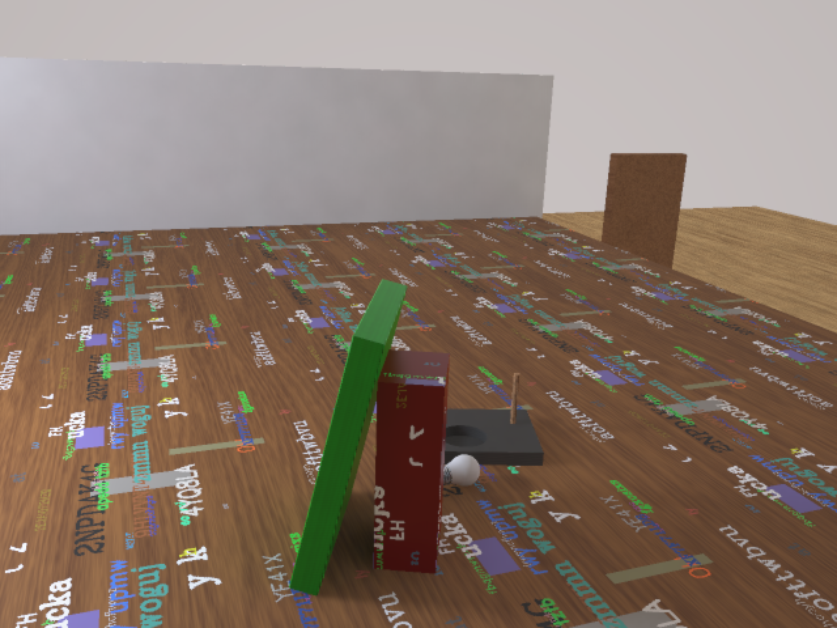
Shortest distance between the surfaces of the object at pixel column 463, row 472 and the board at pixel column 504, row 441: 1.7 cm
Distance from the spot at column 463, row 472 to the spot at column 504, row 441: 6.4 cm
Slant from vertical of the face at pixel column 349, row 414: 0°
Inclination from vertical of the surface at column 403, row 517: 0°
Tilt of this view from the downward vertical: 73°
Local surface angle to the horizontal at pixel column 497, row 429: 0°
